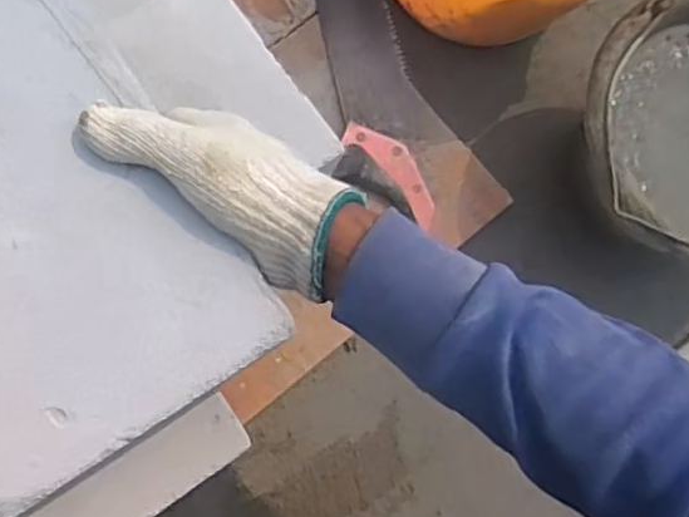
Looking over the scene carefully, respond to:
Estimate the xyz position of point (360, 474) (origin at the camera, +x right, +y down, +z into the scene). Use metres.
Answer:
(0.010, 0.202, 0.674)

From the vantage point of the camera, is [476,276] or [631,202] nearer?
[476,276]

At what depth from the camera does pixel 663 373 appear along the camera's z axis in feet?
1.076

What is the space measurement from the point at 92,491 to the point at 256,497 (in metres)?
0.257

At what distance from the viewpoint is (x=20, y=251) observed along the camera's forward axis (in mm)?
351

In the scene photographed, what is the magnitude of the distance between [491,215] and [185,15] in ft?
1.165

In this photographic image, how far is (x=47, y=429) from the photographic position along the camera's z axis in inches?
13.31

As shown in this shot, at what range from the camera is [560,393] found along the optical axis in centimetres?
33.2

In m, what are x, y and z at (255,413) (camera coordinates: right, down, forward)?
(-0.088, 0.146, 0.662)

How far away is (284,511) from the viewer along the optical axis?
25.76 inches

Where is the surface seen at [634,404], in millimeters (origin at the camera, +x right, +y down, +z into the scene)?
(119, 61, 323)

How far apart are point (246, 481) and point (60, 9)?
449 millimetres

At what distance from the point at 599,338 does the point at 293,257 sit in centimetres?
14.6

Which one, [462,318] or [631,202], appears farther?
[631,202]

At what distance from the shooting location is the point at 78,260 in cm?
35.8

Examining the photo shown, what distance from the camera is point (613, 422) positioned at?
32.4cm

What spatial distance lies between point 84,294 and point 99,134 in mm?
85

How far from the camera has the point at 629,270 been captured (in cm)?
72.5

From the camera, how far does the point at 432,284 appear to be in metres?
0.345

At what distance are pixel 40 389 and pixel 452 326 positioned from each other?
0.682 feet

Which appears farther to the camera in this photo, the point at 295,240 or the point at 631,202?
the point at 631,202
